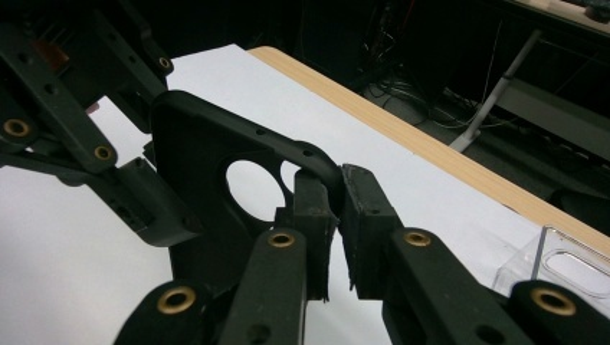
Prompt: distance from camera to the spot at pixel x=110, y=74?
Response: 12.8 centimeters

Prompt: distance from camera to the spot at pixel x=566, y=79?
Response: 150.4 centimeters

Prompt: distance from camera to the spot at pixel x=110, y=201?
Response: 11.4 centimeters

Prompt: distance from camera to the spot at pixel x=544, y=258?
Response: 26.2 centimeters

